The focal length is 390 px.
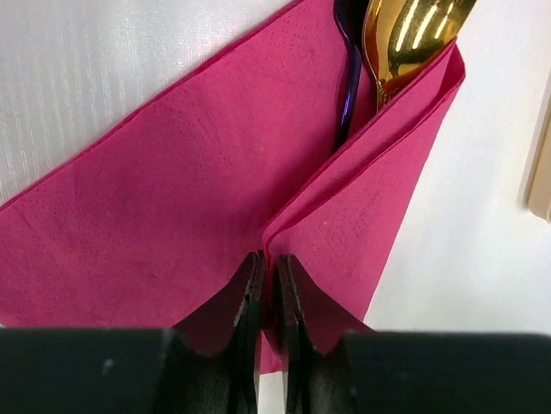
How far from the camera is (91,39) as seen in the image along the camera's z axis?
11.0 centimetres

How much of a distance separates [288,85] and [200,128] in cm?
3.5

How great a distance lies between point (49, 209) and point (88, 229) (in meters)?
0.013

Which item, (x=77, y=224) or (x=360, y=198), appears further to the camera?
(x=360, y=198)

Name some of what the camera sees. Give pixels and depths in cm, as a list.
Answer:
- utensils (397, 46): 13.7 cm

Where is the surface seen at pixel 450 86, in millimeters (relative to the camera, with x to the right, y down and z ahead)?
(69, -48, 153)

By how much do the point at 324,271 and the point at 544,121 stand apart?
0.176 meters

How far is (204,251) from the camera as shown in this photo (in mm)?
148

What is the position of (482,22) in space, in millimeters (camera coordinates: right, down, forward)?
(95, -84, 177)

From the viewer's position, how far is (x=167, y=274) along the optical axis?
0.475 feet

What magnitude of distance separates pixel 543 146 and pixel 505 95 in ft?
0.194

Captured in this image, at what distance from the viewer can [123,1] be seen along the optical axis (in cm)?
11.0

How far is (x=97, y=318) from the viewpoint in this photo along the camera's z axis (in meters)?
0.140

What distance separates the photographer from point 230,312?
8.9 cm

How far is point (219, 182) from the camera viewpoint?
0.139 metres

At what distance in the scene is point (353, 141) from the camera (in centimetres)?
14.4

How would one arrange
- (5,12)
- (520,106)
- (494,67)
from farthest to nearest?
(520,106) → (494,67) → (5,12)

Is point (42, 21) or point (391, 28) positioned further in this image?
point (391, 28)
